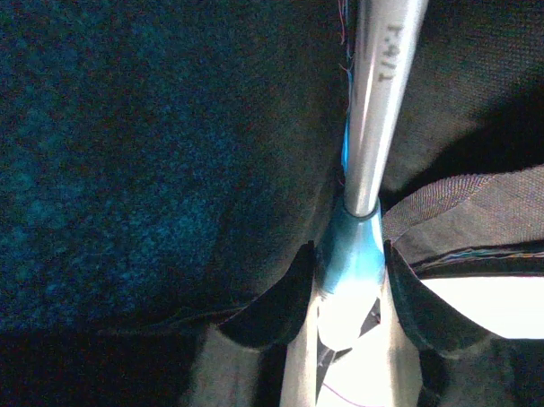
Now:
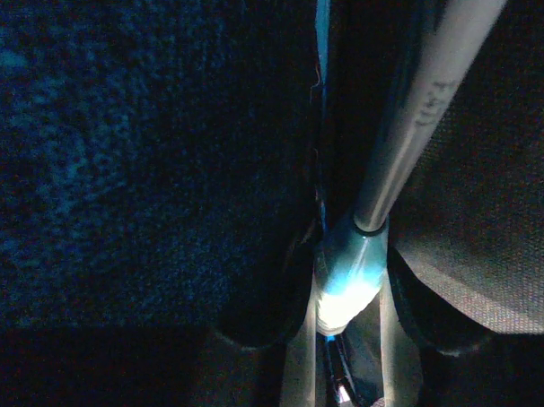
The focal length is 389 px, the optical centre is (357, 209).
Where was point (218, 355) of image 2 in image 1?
on the gripper
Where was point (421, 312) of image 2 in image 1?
on the gripper
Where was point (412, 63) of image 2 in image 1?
moved
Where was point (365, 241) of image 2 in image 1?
moved
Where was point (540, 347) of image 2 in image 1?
on the gripper
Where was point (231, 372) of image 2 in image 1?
on the gripper
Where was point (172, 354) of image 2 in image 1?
on the gripper
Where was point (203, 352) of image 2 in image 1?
on the gripper
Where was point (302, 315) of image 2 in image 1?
on the gripper
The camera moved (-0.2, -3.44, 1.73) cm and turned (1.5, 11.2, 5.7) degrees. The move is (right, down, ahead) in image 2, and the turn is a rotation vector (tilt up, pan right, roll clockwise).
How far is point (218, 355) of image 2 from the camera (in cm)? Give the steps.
Same point in image 1: it moves with the camera, so can't triangulate
Depth by eye ≈ 3.2 cm
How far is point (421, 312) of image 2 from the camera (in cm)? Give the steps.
Same point in image 1: it moves with the camera, so can't triangulate
Depth by eye ≈ 8.6 cm
